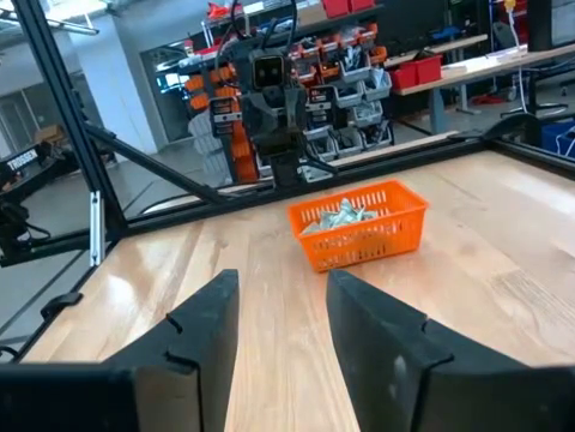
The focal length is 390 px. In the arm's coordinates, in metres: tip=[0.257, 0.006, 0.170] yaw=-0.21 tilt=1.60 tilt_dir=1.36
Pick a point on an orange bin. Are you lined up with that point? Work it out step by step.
Orange bin: pixel (359, 241)
Where the gripper would land if it went straight down: below the picture
Error right in the picture ≈ 0.083 m
Error up in the picture ≈ 0.310 m
Picture right, in the arm's axes = (cos(yaw), sin(yaw)) = (cos(-0.21), sin(-0.21)) = (0.978, -0.208)
Picture up, in the arm's axes = (-sin(yaw), cos(yaw)) = (0.208, 0.978)
Move = error right × picture right + error up × picture up = 0.083 × (0.978, -0.208) + 0.310 × (0.208, 0.978) = (0.146, 0.286) m
New position = tip + move = (0.257, 0.006) + (0.146, 0.286) = (0.403, 0.292) m
Distance to move = √(0.146² + 0.286²) = 0.321 m
Lined up (within 0.02 m)? 0.321 ≥ 0.02, so no
